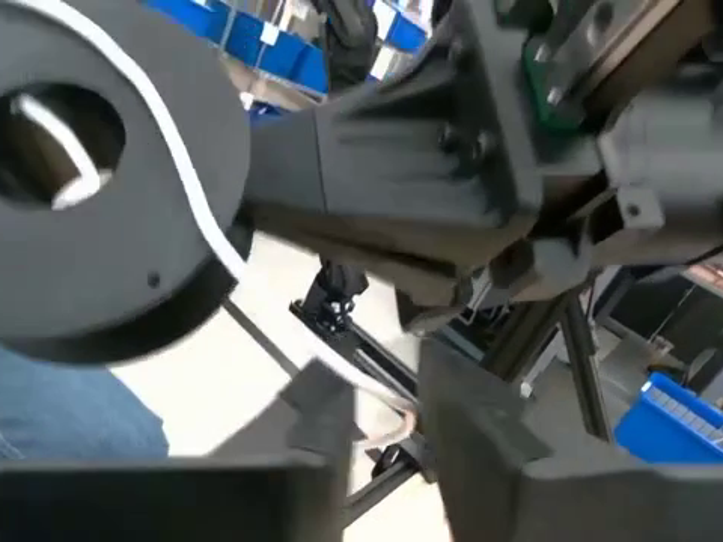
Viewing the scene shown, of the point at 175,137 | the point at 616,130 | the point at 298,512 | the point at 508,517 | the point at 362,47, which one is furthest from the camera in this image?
the point at 362,47

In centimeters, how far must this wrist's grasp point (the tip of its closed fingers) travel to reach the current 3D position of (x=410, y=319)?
9.0

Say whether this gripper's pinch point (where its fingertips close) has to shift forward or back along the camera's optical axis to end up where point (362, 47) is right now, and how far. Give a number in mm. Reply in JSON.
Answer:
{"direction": "forward", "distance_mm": 409}

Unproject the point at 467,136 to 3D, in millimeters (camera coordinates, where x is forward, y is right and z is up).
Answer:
(113, 24, 31)

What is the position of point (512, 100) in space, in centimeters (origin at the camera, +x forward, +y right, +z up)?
(10.3, 3.1, 3.6)

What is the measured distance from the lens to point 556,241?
124 mm

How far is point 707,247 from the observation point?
0.135m

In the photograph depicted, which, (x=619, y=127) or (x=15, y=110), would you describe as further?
(x=619, y=127)

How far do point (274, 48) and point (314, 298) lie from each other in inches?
120.10

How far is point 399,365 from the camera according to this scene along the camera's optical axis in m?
0.662

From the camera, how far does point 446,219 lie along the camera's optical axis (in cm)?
10.7

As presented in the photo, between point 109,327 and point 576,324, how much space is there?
1.535ft

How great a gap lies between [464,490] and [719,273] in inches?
87.51

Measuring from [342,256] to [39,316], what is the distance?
75 millimetres

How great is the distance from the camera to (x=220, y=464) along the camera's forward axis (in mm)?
35

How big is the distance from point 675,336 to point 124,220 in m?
3.198

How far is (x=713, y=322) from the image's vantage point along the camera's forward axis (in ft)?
8.436

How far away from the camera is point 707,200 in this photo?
0.124 meters

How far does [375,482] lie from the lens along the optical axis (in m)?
0.478

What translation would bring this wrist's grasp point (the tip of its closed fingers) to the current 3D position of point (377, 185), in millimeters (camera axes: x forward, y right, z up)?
(3, -3, 38)

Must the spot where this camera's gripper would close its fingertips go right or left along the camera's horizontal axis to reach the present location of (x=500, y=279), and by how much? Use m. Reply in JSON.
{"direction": "right", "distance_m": 0.033}

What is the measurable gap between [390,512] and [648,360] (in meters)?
2.792

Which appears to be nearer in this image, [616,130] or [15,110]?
[15,110]

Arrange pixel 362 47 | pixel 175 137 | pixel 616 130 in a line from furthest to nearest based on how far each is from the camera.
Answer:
pixel 362 47 > pixel 616 130 > pixel 175 137

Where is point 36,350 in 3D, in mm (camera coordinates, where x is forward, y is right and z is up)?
(84, -58, -14)

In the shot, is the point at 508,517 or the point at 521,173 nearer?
the point at 508,517

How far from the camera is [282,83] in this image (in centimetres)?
345.0
